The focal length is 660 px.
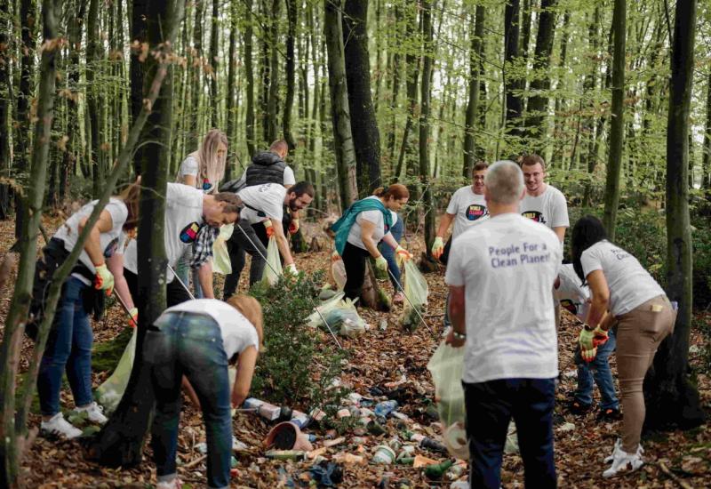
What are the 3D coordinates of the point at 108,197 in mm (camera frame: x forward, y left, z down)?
(3182, 1183, -224)

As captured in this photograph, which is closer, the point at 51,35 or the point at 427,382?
the point at 51,35

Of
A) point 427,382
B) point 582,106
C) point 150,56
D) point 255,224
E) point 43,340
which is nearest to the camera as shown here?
point 43,340

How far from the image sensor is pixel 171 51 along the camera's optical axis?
330cm

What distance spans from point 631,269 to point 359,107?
5.93 metres

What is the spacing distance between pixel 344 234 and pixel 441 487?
3960mm

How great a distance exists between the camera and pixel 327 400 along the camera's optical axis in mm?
5566

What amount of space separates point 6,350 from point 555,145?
10.8 m

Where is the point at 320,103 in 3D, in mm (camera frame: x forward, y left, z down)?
(24734, 1309, -5253)

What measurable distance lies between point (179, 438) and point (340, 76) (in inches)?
201

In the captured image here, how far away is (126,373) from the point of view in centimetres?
449

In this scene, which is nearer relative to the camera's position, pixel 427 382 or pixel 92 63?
pixel 427 382

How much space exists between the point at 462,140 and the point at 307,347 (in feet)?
35.9

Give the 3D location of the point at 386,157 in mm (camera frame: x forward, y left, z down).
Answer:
(20875, -965, -2727)

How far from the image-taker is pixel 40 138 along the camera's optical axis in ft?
10.5

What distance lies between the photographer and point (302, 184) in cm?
751

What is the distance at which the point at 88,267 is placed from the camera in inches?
163

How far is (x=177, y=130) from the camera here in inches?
515

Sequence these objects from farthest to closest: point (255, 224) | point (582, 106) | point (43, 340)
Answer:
point (582, 106) → point (255, 224) → point (43, 340)

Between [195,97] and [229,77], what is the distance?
4.61 metres

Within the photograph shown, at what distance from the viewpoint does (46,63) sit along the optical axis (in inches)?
127

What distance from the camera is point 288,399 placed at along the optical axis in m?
5.57
